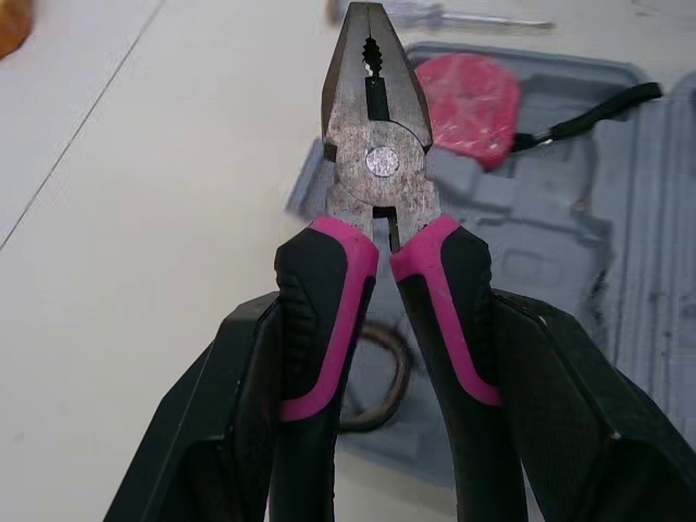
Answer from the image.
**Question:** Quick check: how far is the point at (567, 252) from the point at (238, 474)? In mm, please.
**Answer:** Approximately 163 mm.

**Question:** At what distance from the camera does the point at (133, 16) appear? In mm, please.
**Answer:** 300 mm.

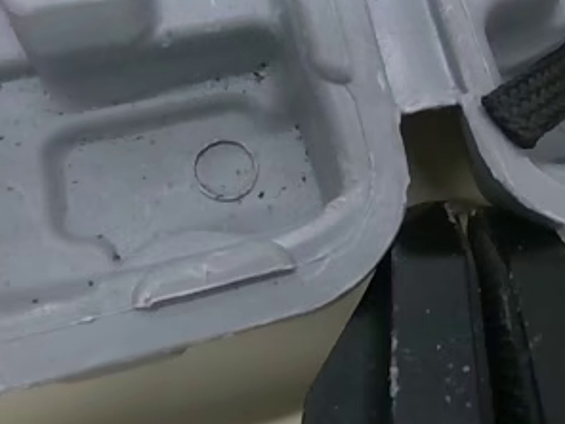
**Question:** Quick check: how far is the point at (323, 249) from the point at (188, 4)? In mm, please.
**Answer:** Approximately 38 mm.

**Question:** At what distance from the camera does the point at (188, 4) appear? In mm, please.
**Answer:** 94 mm.

